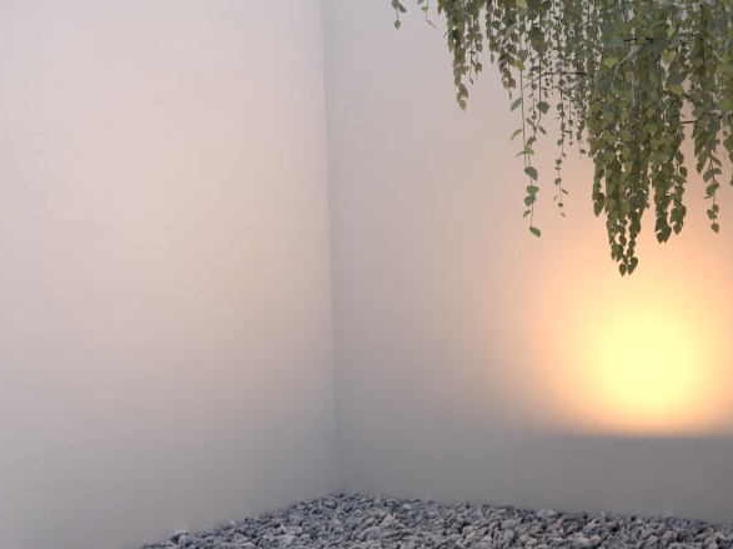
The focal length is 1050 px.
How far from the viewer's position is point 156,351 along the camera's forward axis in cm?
402

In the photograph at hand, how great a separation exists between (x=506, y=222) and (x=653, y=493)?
1.17m

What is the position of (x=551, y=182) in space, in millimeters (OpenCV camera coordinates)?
(677, -342, 3865)

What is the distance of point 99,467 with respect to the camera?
12.6 ft

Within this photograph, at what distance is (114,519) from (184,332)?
69cm

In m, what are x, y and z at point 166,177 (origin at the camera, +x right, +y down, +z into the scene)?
(-0.71, -0.35, 4.08)

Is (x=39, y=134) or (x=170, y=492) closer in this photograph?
(x=39, y=134)

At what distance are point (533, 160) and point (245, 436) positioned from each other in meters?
1.54

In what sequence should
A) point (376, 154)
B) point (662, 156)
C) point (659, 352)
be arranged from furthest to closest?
point (376, 154), point (659, 352), point (662, 156)

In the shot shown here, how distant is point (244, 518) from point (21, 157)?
62.0 inches

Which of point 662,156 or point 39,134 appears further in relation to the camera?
point 39,134

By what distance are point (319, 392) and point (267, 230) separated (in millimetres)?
724

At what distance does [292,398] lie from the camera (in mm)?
4467

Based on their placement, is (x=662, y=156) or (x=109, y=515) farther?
(x=109, y=515)

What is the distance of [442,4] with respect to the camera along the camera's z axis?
7.68ft

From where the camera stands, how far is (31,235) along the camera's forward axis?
146 inches

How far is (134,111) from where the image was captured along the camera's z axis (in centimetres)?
400

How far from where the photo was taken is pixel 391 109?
174 inches

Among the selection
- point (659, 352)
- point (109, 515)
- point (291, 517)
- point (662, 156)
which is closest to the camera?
point (662, 156)

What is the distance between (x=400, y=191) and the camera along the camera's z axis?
172 inches

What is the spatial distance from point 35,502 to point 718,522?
2231mm

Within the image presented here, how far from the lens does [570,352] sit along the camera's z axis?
12.5 feet

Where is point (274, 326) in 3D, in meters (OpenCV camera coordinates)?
(-0.35, 0.21, 4.41)
